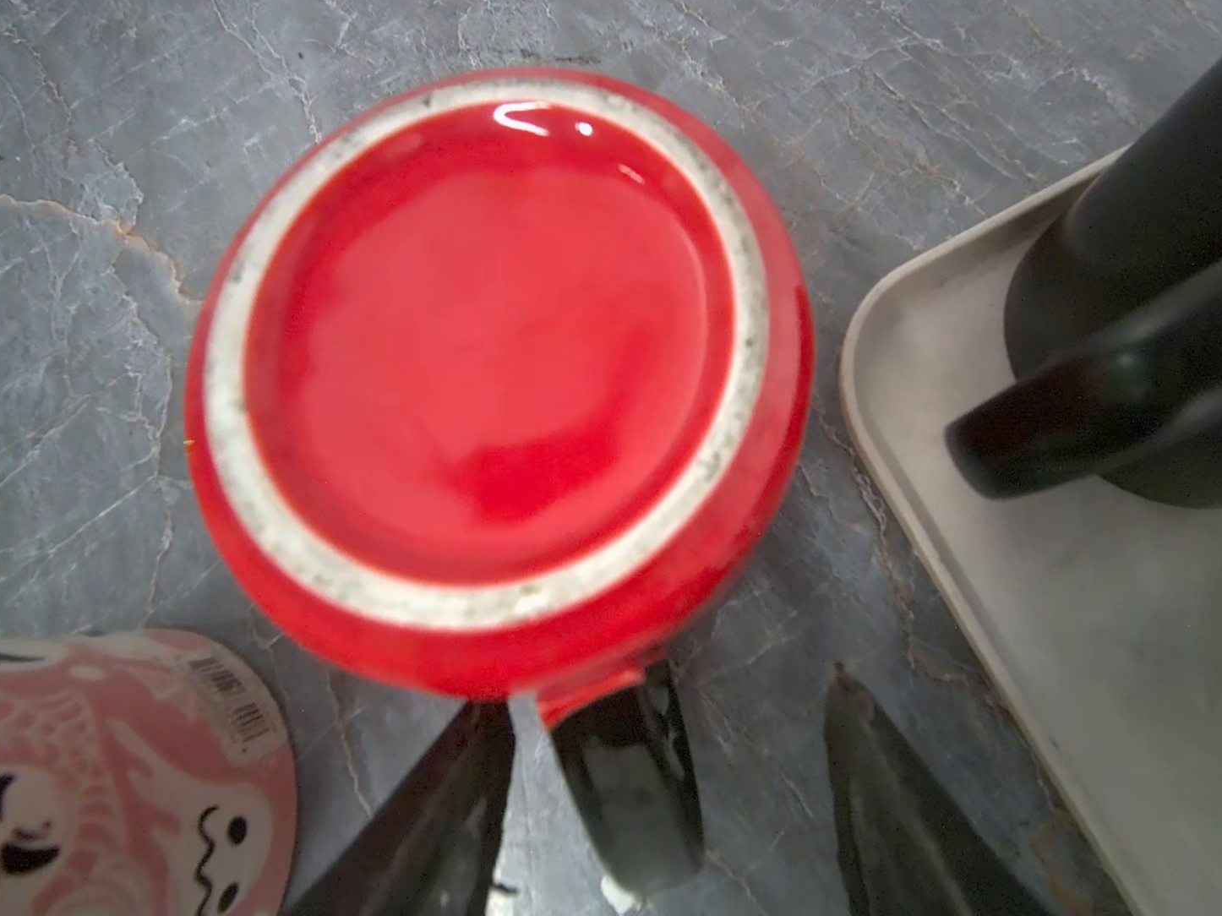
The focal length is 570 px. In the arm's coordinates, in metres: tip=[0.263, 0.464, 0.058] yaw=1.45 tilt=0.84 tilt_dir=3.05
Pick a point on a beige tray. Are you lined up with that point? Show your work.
Beige tray: pixel (1102, 590)
Spot straight below the gripper: (666, 697)
Error right in the picture ≈ 0.100 m
Error up in the picture ≈ 0.022 m
Picture right, in the arm's axes = (cos(yaw), sin(yaw)) = (cos(1.45), sin(1.45)) = (0.121, 0.993)
Picture up, in the arm's axes = (-sin(yaw), cos(yaw)) = (-0.993, 0.121)
Move = error right · picture right + error up · picture up = 0.100 · (0.121, 0.993) + 0.022 · (-0.993, 0.121) = (-0.010, 0.102) m
Target = tip + move = (0.263, 0.464) + (-0.010, 0.102) = (0.253, 0.566) m
Distance to move = √((-0.010)² + 0.102²) = 0.102 m
Lined up (within 0.02 m)? 0.102 ≥ 0.02, so no
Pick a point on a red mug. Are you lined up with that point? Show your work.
Red mug: pixel (499, 368)
Spot straight below the gripper: (666, 697)
Error right in the picture ≈ -0.019 m
Error up in the picture ≈ 0.041 m
Picture right, in the arm's axes = (cos(yaw), sin(yaw)) = (cos(1.45), sin(1.45)) = (0.121, 0.993)
Picture up, in the arm's axes = (-sin(yaw), cos(yaw)) = (-0.993, 0.121)
Move = error right · picture right + error up · picture up = -0.019 · (0.121, 0.993) + 0.041 · (-0.993, 0.121) = (-0.043, -0.014) m
Target = tip + move = (0.263, 0.464) + (-0.043, -0.014) = (0.220, 0.450) m
Distance to move = √((-0.043)² + (-0.014)²) = 0.045 m
Lined up (within 0.02 m)? 0.045 ≥ 0.02, so no
